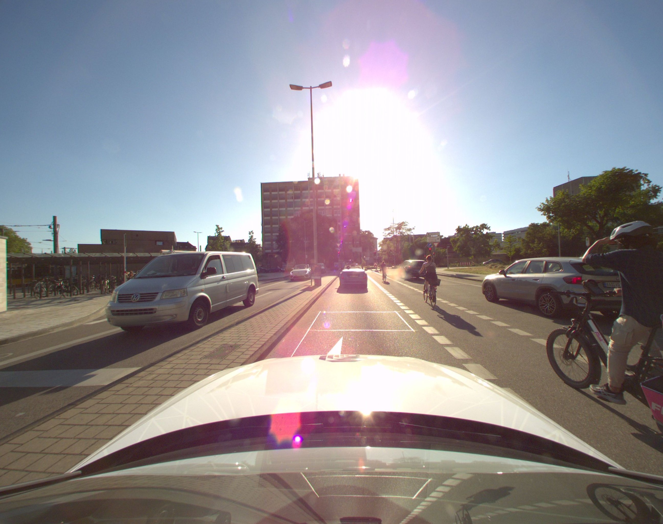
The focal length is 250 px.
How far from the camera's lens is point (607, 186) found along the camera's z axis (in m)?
27.5

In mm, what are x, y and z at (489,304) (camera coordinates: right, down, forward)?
(5339, 1496, 8653)

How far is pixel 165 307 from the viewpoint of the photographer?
555 centimetres

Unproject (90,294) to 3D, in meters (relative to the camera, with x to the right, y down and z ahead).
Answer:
(-15.47, 2.13, 15.63)

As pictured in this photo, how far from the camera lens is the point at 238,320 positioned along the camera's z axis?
601cm

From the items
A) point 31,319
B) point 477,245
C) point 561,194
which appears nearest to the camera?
point 31,319

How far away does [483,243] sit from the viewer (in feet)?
229

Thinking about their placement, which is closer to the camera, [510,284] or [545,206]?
[510,284]

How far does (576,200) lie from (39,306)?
4754cm

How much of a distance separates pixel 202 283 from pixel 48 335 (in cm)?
386

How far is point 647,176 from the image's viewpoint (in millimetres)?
26496

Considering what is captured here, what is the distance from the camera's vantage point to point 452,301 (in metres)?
9.25

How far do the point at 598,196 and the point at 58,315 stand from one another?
44343 mm

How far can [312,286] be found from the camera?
47.1 ft

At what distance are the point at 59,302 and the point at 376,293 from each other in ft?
53.3

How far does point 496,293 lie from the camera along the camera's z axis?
9.01 m

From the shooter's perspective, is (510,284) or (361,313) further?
(510,284)

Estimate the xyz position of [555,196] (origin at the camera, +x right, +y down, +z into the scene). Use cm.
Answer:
(2833, -817, 3202)

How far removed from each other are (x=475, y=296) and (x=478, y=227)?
72.2 meters

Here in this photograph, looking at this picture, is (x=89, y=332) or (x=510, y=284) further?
(x=510, y=284)

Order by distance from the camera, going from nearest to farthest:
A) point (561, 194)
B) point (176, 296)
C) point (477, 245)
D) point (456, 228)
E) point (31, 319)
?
point (176, 296), point (31, 319), point (561, 194), point (477, 245), point (456, 228)

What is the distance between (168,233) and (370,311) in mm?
44235

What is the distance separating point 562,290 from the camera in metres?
2.68
